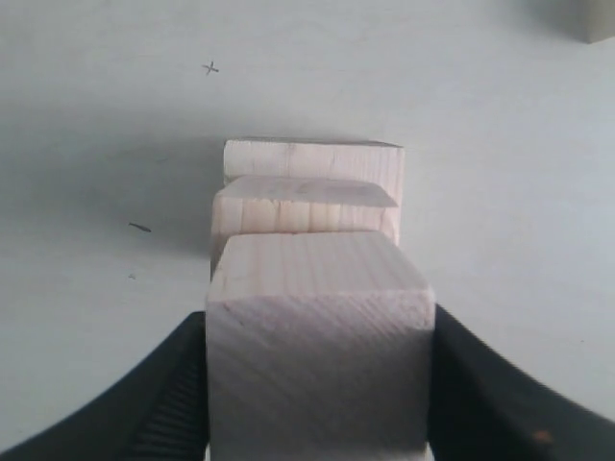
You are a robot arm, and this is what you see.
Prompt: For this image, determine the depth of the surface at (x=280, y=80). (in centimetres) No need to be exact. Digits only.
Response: 28

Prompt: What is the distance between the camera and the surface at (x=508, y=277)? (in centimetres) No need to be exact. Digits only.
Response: 29

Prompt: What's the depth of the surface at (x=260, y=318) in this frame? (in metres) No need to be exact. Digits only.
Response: 0.10

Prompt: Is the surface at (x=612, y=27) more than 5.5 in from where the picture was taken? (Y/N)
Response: Y

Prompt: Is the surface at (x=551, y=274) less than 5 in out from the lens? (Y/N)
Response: N

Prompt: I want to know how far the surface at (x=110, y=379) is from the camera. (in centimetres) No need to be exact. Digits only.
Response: 31

